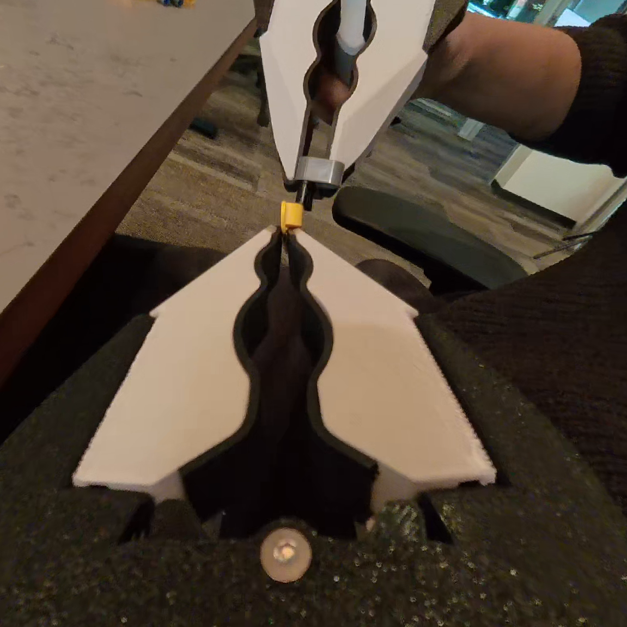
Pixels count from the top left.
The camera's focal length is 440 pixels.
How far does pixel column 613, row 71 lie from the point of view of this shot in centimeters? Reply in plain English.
The z-distance from the camera to pixel column 613, row 71 is 30.7 cm.

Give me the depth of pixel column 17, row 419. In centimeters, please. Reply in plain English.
In camera coordinates, pixel column 17, row 419 has a depth of 18.5 cm.

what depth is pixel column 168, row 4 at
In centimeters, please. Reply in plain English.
Pixel column 168, row 4 appears at a camera distance of 32.2 cm.

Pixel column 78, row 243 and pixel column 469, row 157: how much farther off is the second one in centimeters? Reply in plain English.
Measured from the camera, pixel column 469, row 157 sits behind pixel column 78, row 243 by 325.6 cm.

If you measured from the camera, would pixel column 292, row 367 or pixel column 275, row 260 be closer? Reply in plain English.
Comparing how far pixel column 292, row 367 and pixel column 275, row 260 are from the camera, the nearer is pixel column 275, row 260.

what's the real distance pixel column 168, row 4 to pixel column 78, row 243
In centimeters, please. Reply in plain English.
A straight line from pixel column 168, row 4 to pixel column 78, row 243 would be 29.9 cm long.

